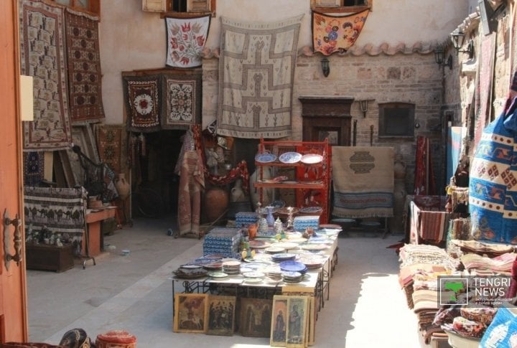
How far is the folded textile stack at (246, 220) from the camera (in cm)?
1060.2
